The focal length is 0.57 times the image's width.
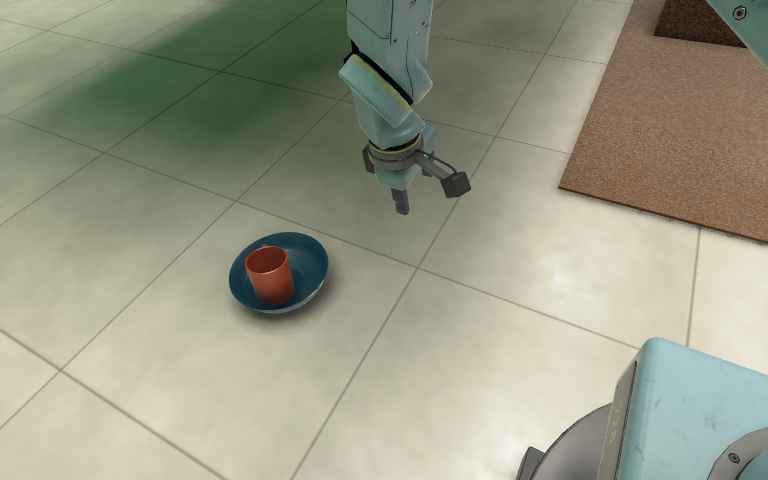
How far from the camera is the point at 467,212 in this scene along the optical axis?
1.036 m

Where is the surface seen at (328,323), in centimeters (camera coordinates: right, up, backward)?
(-10.7, -16.1, -86.3)

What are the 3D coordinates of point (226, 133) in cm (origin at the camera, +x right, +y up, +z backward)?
(-46.4, 31.4, -131.8)

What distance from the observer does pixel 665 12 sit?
1.448 metres

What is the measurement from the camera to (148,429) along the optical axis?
75.0 centimetres

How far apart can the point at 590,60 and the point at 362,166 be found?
872mm

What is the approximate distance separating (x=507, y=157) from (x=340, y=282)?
558mm

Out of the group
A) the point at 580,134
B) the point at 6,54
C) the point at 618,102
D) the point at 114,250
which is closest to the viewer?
the point at 114,250

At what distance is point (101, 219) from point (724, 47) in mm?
1895

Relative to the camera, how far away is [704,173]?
3.442ft

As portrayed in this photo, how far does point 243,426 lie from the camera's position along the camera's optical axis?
743mm

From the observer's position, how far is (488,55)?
152.3 cm

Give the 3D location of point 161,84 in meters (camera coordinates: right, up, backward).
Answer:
(-0.767, 0.536, -1.545)

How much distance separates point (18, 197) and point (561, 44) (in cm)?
171.1

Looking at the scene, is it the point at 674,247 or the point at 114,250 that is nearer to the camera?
the point at 674,247

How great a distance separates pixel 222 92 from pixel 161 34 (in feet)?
2.028

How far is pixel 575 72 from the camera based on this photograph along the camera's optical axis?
1.411 metres

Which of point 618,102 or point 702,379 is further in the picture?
point 618,102

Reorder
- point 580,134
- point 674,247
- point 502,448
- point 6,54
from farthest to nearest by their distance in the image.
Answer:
point 6,54 > point 580,134 > point 674,247 > point 502,448

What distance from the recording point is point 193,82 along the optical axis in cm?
153.8

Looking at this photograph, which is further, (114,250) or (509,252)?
(114,250)

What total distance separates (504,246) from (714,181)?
527 mm

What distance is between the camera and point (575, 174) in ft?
3.535
